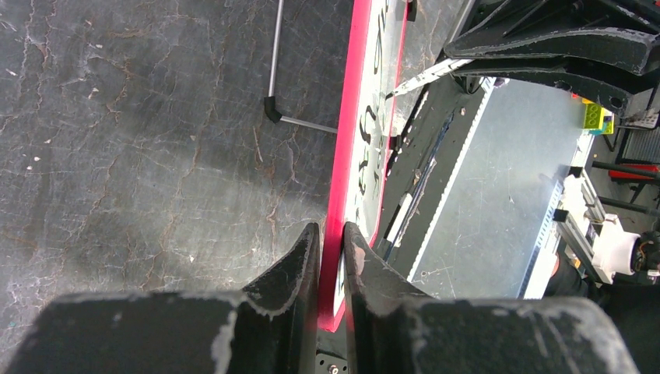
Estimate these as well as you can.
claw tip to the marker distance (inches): 6.8
